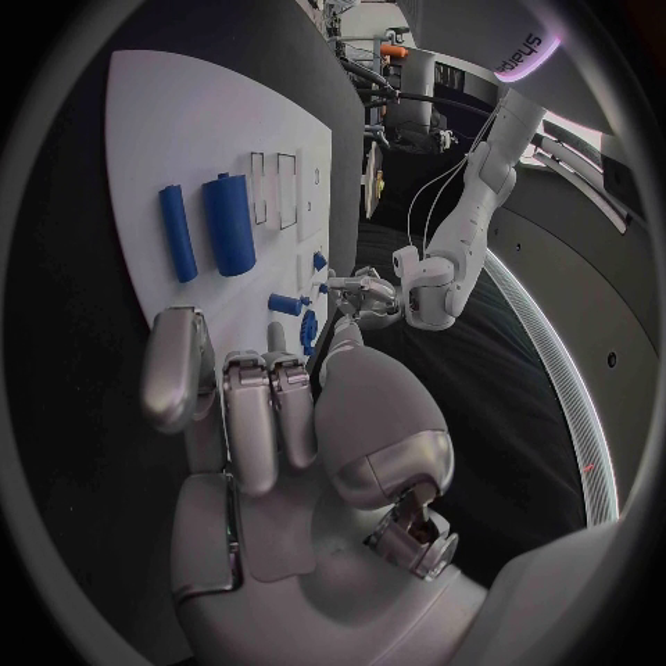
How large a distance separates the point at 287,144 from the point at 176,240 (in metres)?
0.170

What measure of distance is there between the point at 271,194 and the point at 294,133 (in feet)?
0.317

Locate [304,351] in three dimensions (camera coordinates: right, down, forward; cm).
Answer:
(-4.5, 3.1, 37.7)

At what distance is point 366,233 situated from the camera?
85.45 inches

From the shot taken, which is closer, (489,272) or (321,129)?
(321,129)

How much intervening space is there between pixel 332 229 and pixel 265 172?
0.998 ft

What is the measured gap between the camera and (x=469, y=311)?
4.286 feet

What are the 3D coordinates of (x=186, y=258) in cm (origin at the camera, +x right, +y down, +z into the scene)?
(-8.8, -3.7, 9.5)

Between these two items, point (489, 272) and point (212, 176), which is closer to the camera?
point (212, 176)

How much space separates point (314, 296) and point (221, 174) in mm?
287

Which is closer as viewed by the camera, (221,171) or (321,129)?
(221,171)

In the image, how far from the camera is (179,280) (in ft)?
0.323

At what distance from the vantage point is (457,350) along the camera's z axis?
1.010 m

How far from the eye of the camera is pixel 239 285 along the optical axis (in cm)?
16.3

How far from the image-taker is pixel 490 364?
91.6 cm

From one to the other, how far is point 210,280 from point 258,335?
0.270 feet

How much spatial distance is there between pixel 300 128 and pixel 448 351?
1.164 m

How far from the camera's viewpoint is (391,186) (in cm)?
220.6

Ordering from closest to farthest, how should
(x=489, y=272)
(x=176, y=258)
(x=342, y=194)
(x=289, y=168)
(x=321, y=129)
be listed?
1. (x=176, y=258)
2. (x=289, y=168)
3. (x=321, y=129)
4. (x=342, y=194)
5. (x=489, y=272)

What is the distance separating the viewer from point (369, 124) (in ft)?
3.509

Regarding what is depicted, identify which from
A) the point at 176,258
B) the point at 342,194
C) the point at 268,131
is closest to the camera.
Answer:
the point at 176,258

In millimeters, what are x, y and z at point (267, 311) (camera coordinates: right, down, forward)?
(-70, -20, 214)

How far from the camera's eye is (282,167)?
165 millimetres
